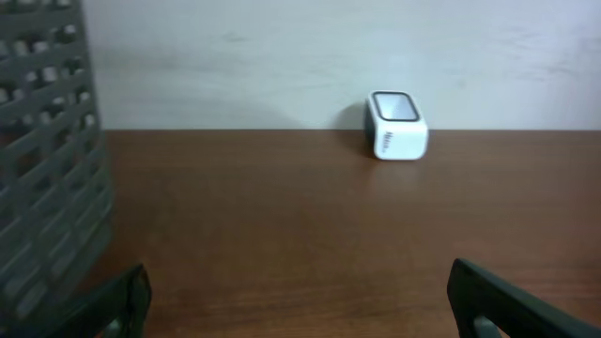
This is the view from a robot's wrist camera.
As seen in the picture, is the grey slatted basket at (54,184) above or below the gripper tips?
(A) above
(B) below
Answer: A
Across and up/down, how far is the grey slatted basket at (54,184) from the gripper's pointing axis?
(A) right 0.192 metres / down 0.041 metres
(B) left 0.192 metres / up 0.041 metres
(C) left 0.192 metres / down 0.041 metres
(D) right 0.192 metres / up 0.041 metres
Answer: C
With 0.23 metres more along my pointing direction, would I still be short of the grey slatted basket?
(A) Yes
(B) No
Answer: B
